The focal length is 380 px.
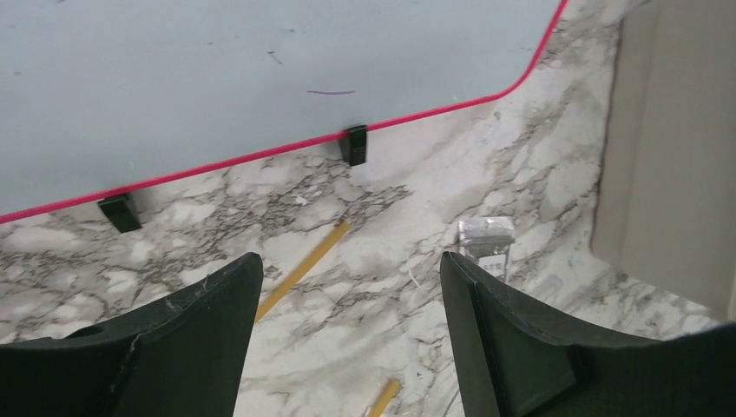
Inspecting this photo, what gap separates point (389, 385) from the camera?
0.34m

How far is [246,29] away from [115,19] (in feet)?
0.17

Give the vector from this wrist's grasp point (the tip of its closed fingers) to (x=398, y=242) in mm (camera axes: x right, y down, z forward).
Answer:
(30, 6, 167)

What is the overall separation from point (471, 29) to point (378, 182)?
127 mm

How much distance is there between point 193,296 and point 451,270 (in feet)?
0.27

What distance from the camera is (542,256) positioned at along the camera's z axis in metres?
0.37

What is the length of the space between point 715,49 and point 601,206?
15.4 centimetres

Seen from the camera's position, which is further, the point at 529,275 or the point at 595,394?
the point at 529,275

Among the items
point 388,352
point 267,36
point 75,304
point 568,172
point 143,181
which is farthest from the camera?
point 568,172

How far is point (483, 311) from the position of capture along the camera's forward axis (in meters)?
0.10

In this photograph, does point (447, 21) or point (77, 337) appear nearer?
point (77, 337)

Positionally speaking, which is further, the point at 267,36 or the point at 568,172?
the point at 568,172

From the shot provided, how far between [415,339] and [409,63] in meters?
0.23

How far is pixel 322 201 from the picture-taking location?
287 millimetres

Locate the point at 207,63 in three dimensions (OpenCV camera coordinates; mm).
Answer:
(-78, -70, 176)

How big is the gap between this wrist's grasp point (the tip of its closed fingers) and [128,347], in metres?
0.09

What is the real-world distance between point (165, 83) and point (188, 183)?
0.09 meters

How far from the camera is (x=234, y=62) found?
18.1 centimetres

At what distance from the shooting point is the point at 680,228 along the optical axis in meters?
0.30

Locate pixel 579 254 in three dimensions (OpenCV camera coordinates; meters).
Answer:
(0.217, 0.043, 0.390)

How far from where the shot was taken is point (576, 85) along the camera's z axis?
0.35 metres

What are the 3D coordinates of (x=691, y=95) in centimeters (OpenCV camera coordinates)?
(25.1, -9.2, 29.1)

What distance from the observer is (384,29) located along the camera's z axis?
19.8cm

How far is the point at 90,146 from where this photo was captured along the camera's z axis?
0.19 meters

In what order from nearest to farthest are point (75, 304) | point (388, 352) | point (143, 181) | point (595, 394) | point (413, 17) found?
point (595, 394) < point (413, 17) < point (143, 181) < point (75, 304) < point (388, 352)

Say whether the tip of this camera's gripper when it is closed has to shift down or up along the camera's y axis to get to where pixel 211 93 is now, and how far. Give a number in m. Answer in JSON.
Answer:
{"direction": "up", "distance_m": 0.079}

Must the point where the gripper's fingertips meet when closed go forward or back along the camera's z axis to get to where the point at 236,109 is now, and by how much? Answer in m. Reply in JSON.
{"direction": "forward", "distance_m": 0.054}
